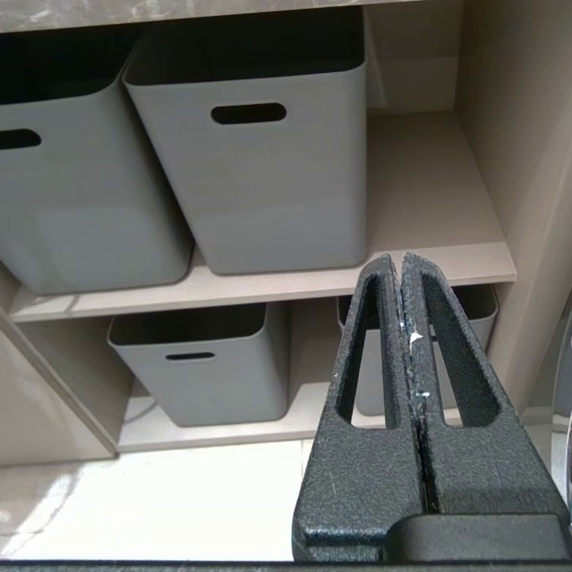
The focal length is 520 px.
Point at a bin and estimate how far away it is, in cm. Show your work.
Position in the image: (218, 106)
Endpoints: (156, 150), (365, 135)
Apparent span = √((365 − 156)² + (150 − 135)²) = 210 px
Real span ≈ 22.9 cm
Distance from the camera = focal length × real span / apparent span = 520 × 22.9 / 210 = 56.7 cm
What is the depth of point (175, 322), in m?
0.99
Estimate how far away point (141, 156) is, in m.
0.58
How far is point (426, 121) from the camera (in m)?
0.99
